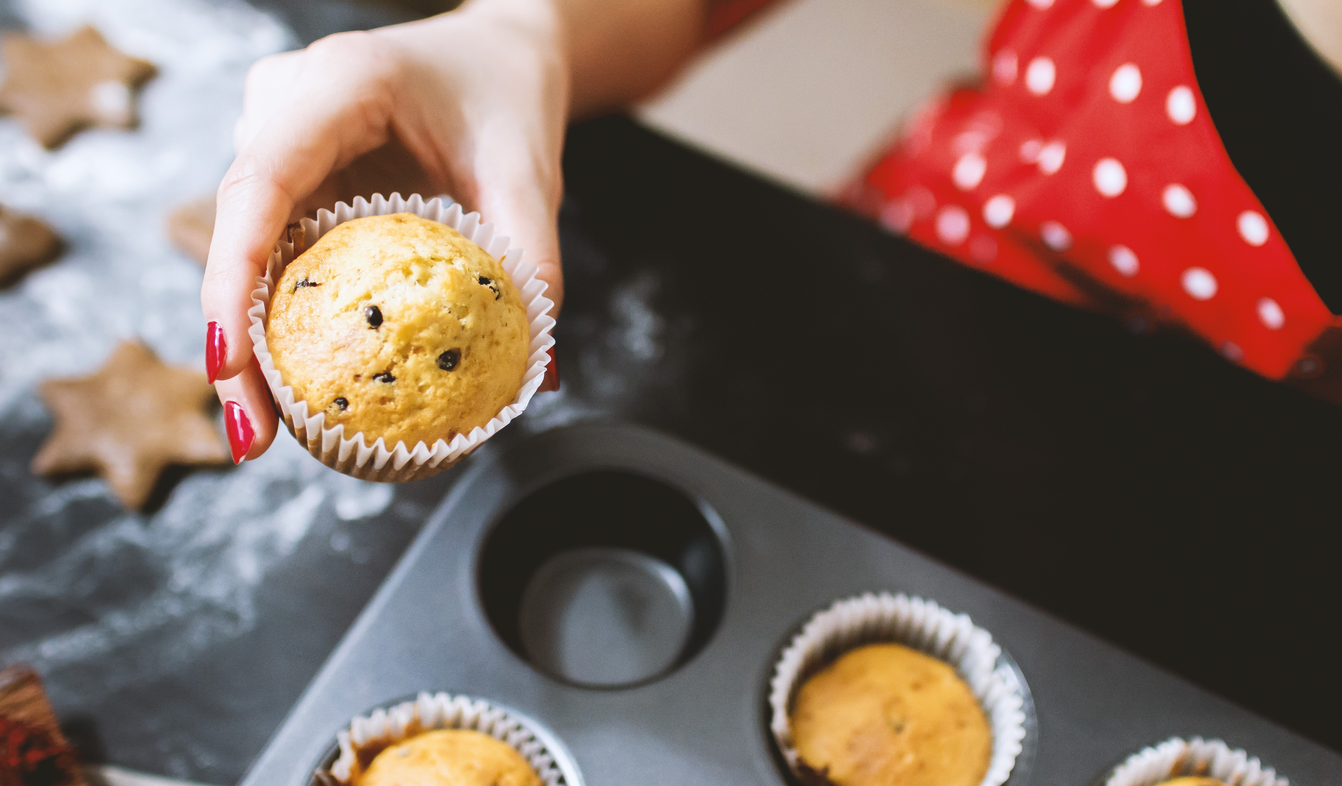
> What's the z-distance of the empty muffin tin cavity from the camera, in centimetres? Number only.
32.5
> What's the z-distance of the chocolate chip muffin near x=400, y=331 from the camera, in centimetres? Number only.
24.4
> What's the z-distance of the gingerbread star cookie near x=129, y=422 from the camera, in centimetres? Number only.
33.4
